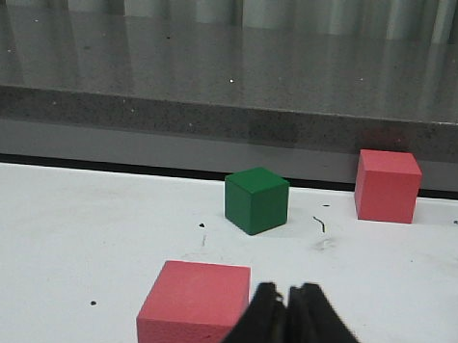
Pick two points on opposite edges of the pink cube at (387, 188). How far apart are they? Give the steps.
Real size ≈ 8.1 cm
Edge pixels: (385, 221), (390, 151)
Size in the image = √((390 - 385)² + (221 - 151)²) = 70 px
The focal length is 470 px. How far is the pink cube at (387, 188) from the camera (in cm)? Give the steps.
Depth = focal length × real size / size in the image = 470 × 8.1 / 70 = 54.4 cm
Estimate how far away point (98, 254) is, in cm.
42.9
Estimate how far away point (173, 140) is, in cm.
56.9
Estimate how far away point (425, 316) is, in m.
0.385
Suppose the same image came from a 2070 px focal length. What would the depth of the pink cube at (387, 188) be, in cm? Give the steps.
Depth = focal length × real size / size in the image = 2070 × 8.1 / 70 = 239.5 cm
